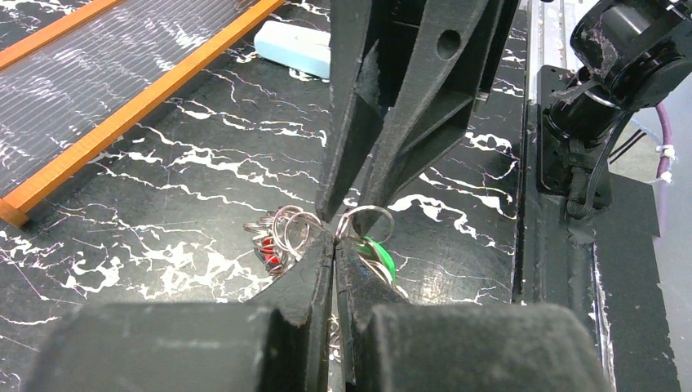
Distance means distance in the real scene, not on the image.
Between the point at (658, 59) and the point at (121, 257), the distance is 458 millimetres.
The point at (348, 296) is at a depth of 83 millimetres.
The depth of the point at (189, 248) is 296 millimetres.
Measured from the camera, the point at (121, 257) is 288 millimetres away.
From the viewpoint of this photo, the point at (207, 265) is 290 millimetres away.
The camera depth at the point at (658, 59) is 273 millimetres.
The camera's distance to the point at (485, 221) comes out to 328 millimetres.
The camera depth at the point at (121, 225) is 303 millimetres.
